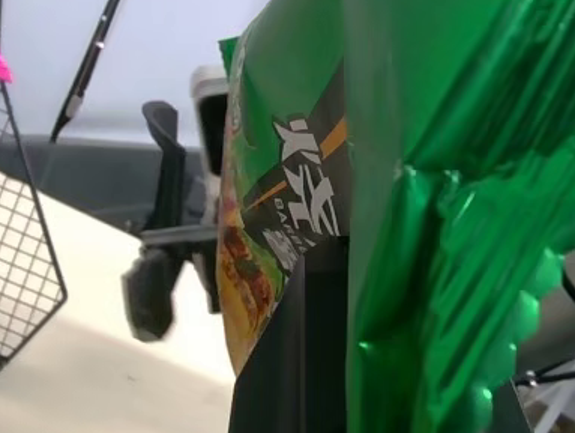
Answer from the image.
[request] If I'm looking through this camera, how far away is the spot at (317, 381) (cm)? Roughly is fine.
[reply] Around 7 centimetres
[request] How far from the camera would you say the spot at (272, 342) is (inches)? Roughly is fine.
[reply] Around 3 inches
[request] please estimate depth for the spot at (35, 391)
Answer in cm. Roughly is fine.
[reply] Around 42 centimetres
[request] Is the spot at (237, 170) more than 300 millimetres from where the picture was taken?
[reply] No
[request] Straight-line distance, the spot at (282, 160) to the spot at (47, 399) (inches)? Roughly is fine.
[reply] Around 15 inches
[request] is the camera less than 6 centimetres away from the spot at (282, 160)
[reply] No
